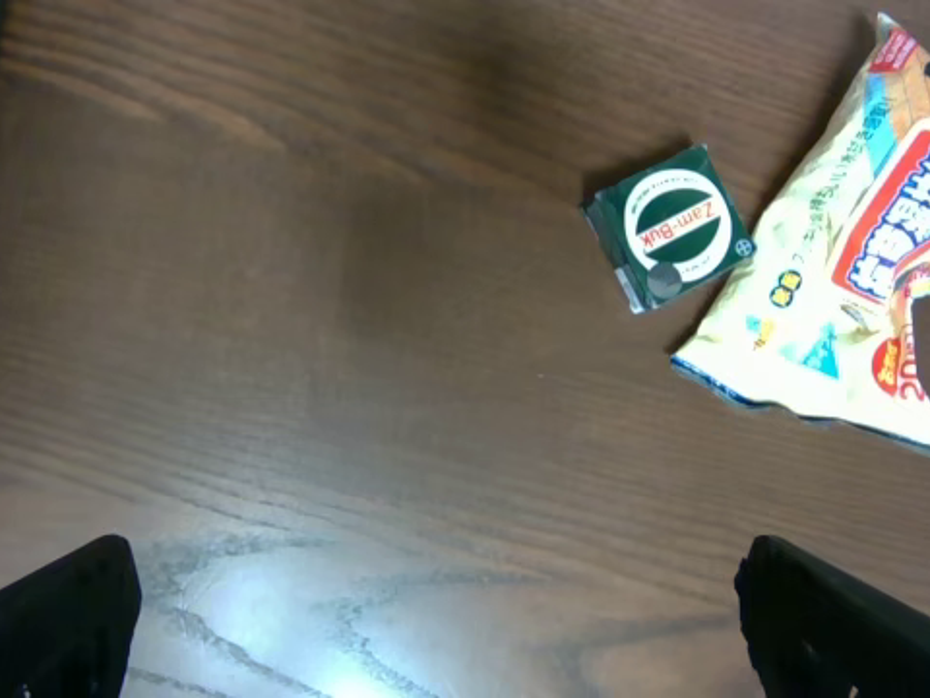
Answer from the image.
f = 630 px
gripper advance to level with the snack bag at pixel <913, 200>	8.6 inches
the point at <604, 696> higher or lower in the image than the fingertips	lower
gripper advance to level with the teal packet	9.1 inches
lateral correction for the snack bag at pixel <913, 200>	right 8.8 inches
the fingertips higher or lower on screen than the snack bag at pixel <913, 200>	lower
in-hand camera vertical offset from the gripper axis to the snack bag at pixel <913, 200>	up 0.3 inches
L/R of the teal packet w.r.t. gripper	right
